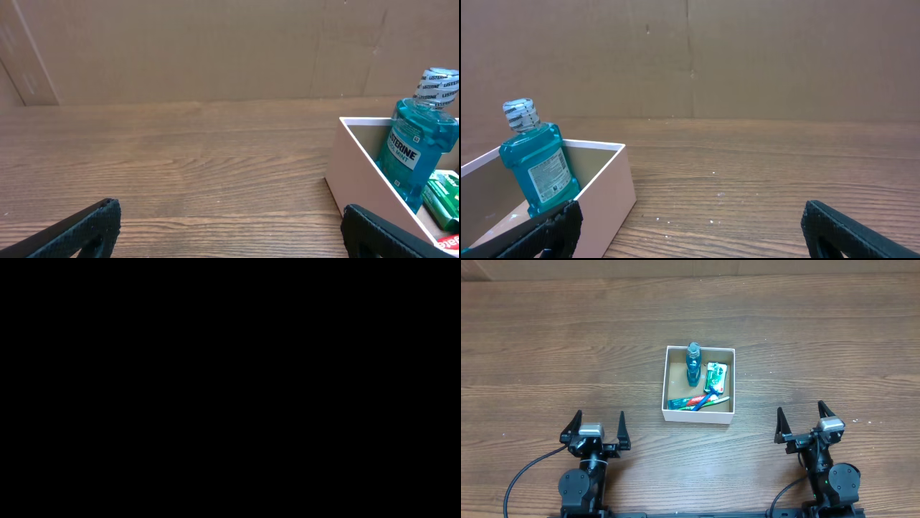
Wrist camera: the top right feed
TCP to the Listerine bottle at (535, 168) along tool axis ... 6.8 inches
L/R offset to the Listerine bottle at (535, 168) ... Left by 7.7 inches
